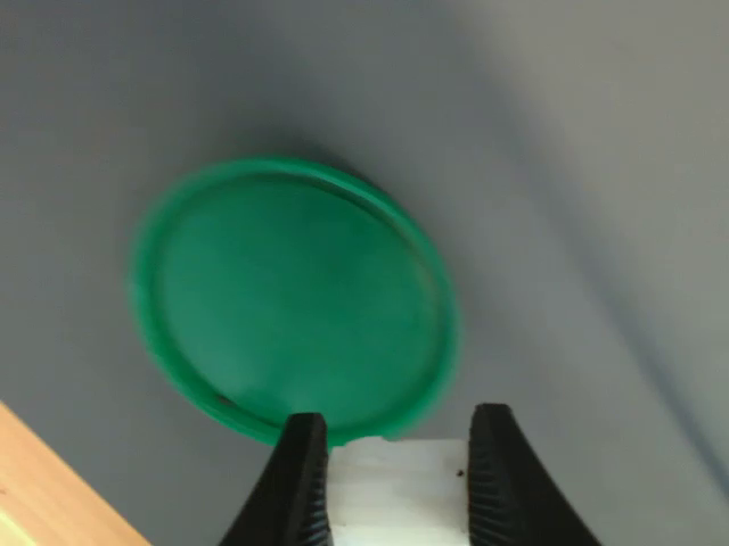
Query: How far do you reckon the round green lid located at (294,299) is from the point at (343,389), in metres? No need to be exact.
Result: It's about 0.03 m.
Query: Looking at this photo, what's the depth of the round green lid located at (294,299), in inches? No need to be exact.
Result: Estimated at 8 in.
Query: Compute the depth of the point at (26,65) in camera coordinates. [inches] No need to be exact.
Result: Maybe 7 in.
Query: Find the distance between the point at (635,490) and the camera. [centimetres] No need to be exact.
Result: 20 cm or so.
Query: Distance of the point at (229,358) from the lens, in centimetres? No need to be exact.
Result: The camera is 20 cm from the point at (229,358).
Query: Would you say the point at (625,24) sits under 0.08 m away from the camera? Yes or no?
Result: No.
